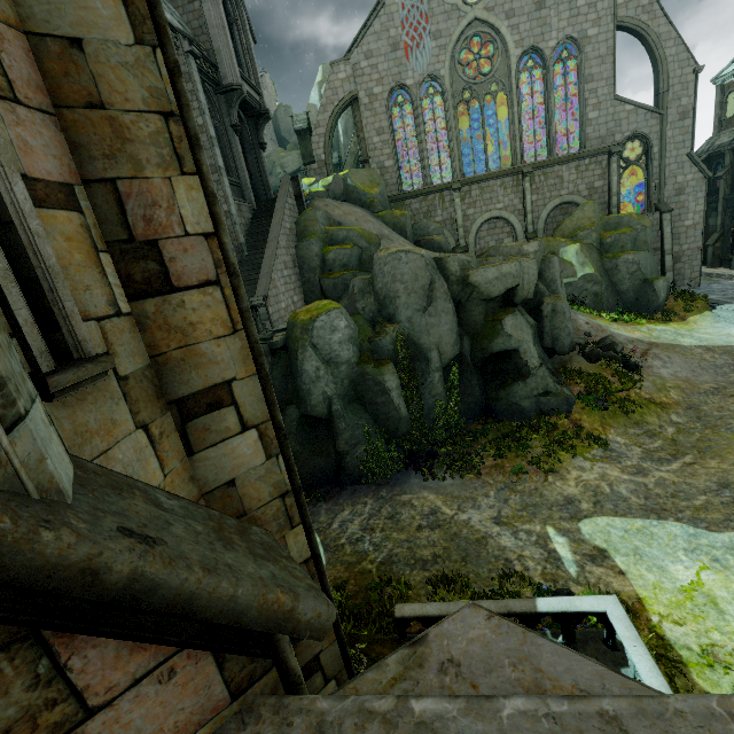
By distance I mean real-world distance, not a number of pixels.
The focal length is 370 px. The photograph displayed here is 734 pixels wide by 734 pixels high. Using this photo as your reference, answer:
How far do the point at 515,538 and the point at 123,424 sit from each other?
10.7 meters

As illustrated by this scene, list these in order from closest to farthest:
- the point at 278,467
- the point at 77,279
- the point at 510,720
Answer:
the point at 510,720 → the point at 77,279 → the point at 278,467

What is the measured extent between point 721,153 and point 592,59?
14.9 m

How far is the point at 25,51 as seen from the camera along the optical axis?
7.93 ft

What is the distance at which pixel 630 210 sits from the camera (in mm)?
26656

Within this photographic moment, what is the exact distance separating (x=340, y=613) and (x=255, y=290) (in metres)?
13.1

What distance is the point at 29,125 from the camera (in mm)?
2365

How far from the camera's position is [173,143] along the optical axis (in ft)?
9.88

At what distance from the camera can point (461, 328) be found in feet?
52.8

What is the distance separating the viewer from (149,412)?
300cm

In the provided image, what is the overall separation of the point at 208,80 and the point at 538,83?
31.2 meters

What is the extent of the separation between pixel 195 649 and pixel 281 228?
737 inches

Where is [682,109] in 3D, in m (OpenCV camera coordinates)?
(20.78, -16.94, 24.14)

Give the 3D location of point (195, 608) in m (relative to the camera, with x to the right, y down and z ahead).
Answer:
(-0.72, 1.01, 1.53)

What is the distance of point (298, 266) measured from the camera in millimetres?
19828

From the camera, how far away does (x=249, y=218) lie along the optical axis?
20281 millimetres

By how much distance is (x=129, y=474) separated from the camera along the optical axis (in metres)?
2.71

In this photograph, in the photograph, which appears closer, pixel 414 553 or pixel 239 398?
pixel 239 398

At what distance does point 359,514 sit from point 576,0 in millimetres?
32923

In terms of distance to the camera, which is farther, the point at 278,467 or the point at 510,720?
the point at 278,467

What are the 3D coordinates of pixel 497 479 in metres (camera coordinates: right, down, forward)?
(4.66, 4.04, 13.14)

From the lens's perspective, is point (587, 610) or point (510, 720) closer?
point (510, 720)

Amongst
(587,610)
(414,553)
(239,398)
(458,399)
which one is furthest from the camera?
(458,399)
